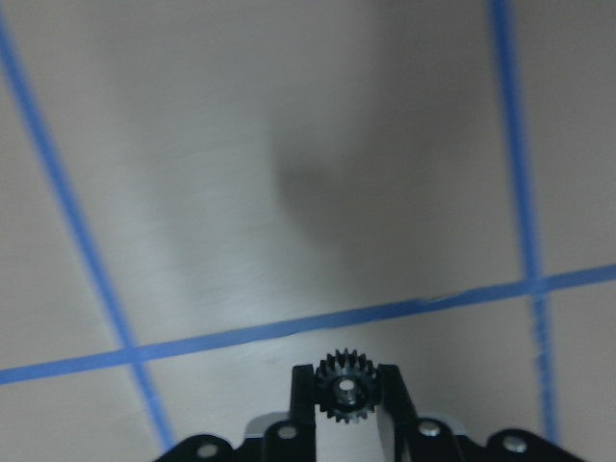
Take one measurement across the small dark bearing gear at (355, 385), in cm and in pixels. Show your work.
Real size ≈ 2.0 cm
Edge pixels: (316, 385), (379, 385)
Size in the image = 379 - 316 = 63 px
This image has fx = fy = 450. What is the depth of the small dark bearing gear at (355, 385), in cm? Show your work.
Distance = focal length · real size / size in the image = 450 · 2.0 / 63 = 14.3 cm
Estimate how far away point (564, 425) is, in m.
0.28
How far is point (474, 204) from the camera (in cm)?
24.2
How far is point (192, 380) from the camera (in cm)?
27.4
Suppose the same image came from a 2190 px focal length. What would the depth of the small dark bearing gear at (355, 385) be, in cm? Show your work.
Distance = focal length · real size / size in the image = 2190 · 2.0 / 63 = 69.5 cm
